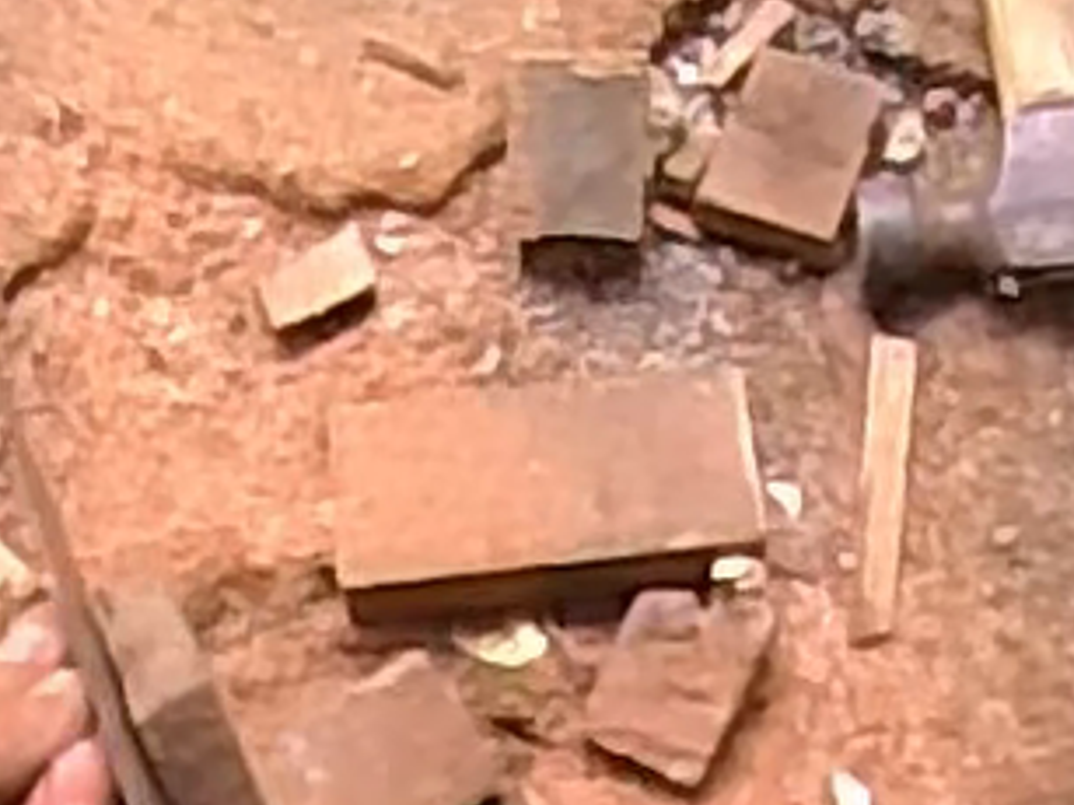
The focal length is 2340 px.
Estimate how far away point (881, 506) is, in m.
0.665
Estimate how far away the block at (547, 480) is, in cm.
65.5
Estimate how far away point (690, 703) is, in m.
0.634
